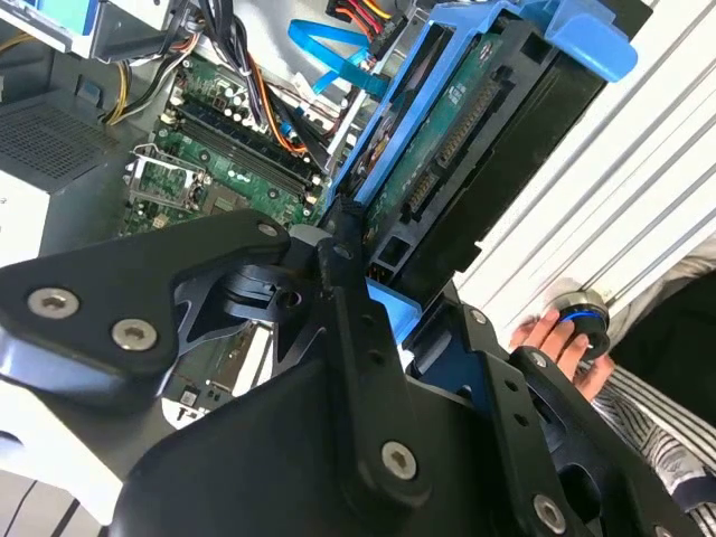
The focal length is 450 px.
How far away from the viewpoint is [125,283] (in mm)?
77

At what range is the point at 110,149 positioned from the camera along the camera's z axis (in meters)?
0.38

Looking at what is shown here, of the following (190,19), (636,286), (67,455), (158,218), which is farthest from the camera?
(636,286)

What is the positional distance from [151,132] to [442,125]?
0.40 m

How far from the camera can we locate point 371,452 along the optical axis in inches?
2.56

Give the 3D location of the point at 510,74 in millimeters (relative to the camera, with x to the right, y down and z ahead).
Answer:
(37, -46, 105)

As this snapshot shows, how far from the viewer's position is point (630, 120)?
403 millimetres

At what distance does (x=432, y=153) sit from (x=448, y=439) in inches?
2.89

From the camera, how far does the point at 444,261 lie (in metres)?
0.13

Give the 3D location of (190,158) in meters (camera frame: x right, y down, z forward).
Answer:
(-0.163, -0.105, 0.435)

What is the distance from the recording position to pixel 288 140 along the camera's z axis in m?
0.39

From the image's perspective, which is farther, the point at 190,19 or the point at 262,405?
the point at 190,19

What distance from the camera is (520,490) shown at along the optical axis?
71mm

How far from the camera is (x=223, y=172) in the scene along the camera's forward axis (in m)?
0.44

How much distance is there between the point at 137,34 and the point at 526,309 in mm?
467

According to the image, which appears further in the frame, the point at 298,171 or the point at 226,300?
the point at 298,171

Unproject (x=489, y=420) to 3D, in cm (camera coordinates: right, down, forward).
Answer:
(2.6, 3.0, 8.7)

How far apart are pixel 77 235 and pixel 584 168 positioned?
47.9 cm

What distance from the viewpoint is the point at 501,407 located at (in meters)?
0.09

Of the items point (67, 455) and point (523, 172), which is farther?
point (523, 172)

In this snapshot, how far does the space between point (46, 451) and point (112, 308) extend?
0.02 metres

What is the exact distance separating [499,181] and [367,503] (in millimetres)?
86

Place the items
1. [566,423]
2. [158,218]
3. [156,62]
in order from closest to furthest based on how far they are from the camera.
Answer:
[566,423], [156,62], [158,218]
